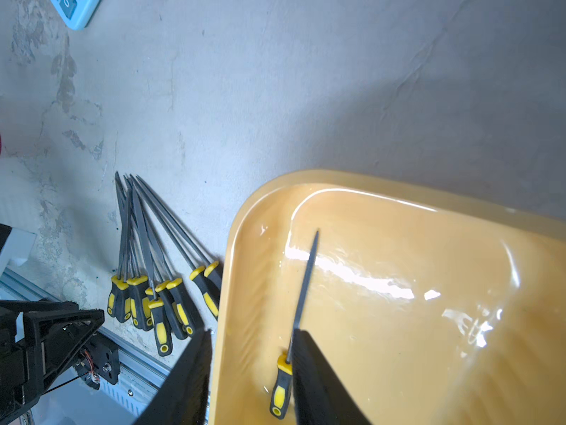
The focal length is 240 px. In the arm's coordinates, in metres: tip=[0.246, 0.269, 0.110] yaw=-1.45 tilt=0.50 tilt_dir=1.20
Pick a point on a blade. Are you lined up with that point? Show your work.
Blade: pixel (315, 244)
Going straight down, the gripper lands at: (308, 255)
Gap right in the image ≈ 0.004 m
Gap up in the image ≈ 0.010 m
Image right, in the arm's axes = (cos(yaw), sin(yaw)) = (cos(-1.45), sin(-1.45)) = (0.121, -0.993)
Image up, in the arm's axes = (-sin(yaw), cos(yaw)) = (0.993, 0.121)
Move = gap right * image right + gap up * image up = 0.004 * (0.121, -0.993) + 0.010 * (0.993, 0.121) = (0.010, -0.003) m
Goal = tip + move = (0.246, 0.269) + (0.010, -0.003) = (0.256, 0.266) m
Length of the move = sqrt(0.010^2 + (-0.003)^2) = 0.010 m
Lined up (within 0.02 m)? 0.010 < 0.02, so yes
